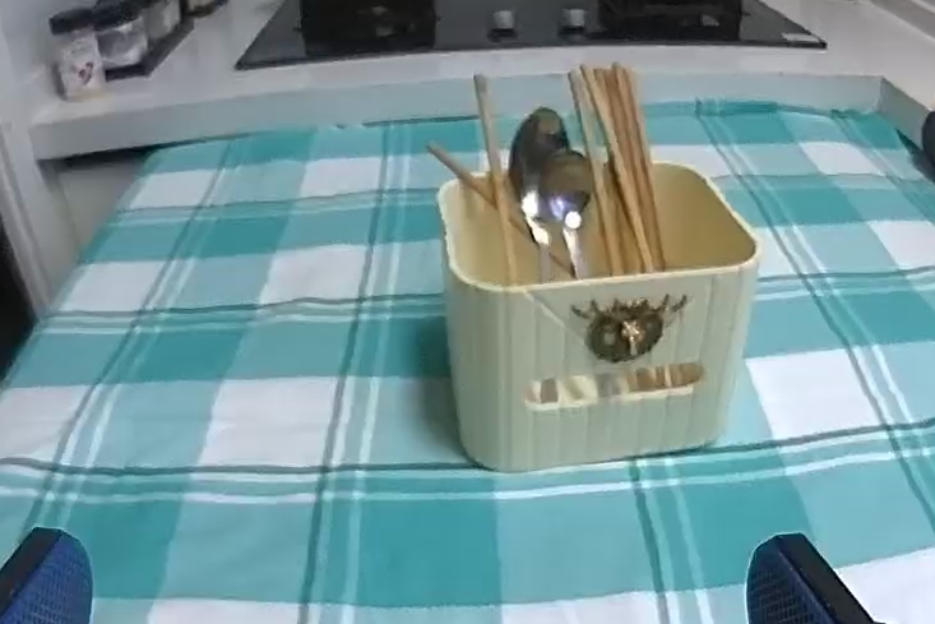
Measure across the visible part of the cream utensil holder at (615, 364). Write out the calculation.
True size ~ 15.5 cm
Opposite edges: (448, 329), (750, 305)
Size in the image = sqrt((750 - 448)**2 + (329 - 305)**2) = 303 px
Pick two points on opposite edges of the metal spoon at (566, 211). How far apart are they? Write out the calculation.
True size ~ 6.1 cm
Opposite edges: (566, 147), (566, 252)
Size in the image = 252 - 147 = 105 px
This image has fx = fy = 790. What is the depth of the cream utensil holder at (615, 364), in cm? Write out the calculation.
Depth = focal length * true size / size in the image = 790 * 15.5 / 303 = 40.4 cm
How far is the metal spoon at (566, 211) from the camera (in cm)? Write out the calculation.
Depth = focal length * true size / size in the image = 790 * 6.1 / 105 = 45.9 cm
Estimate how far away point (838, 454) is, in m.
0.411
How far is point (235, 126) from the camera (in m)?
0.848
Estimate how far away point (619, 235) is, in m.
0.454
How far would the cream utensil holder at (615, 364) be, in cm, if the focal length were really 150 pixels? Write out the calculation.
Depth = focal length * true size / size in the image = 150 * 15.5 / 303 = 7.7 cm
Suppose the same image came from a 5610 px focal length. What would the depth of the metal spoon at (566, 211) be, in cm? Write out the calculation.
Depth = focal length * true size / size in the image = 5610 * 6.1 / 105 = 325.9 cm
